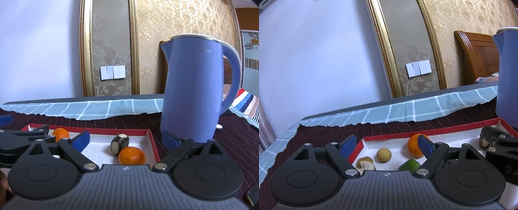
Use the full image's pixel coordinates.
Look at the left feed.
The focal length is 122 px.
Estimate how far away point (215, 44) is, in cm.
16.3
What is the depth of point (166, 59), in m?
0.25
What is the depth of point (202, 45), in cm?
16.8
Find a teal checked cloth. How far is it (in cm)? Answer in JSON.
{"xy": [97, 108], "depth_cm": 44.2}
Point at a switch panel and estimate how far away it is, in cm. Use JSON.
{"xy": [113, 72], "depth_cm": 81.6}
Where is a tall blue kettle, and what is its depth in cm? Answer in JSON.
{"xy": [192, 88], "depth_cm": 20.0}
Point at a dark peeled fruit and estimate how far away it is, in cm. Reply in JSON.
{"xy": [120, 143], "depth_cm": 19.8}
